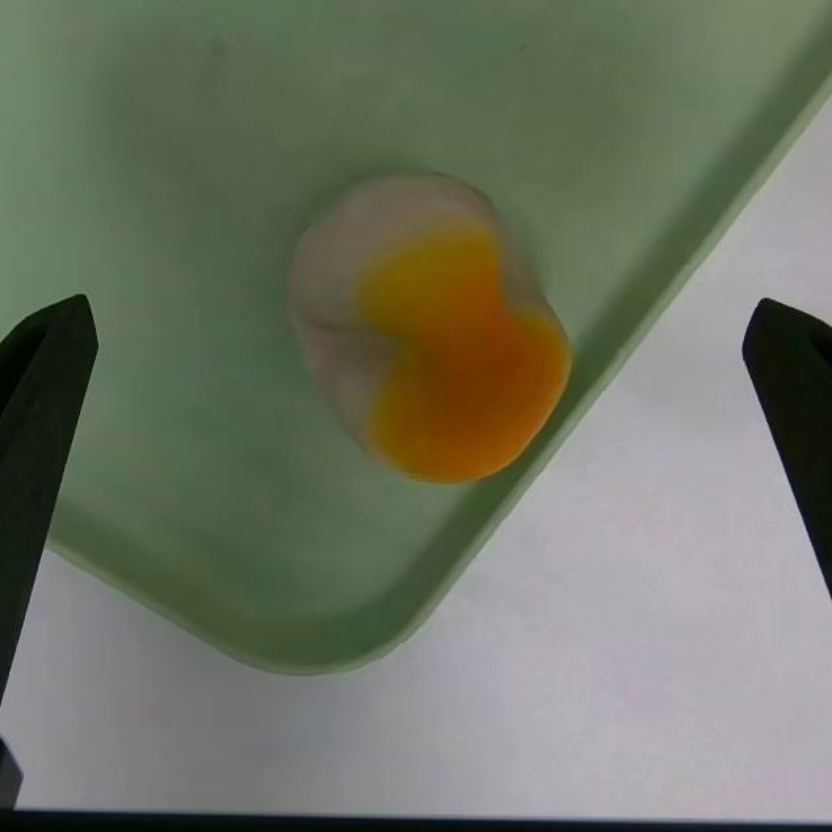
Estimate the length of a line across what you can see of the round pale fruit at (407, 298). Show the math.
Actual span: about 6.2 cm
Edge pixels: (345, 191), (504, 466)
Span in the image = sqrt((504 - 345)^2 + (466 - 191)^2) = 318 px
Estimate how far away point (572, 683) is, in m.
0.220
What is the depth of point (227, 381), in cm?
20.0
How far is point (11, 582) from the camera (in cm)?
9.0
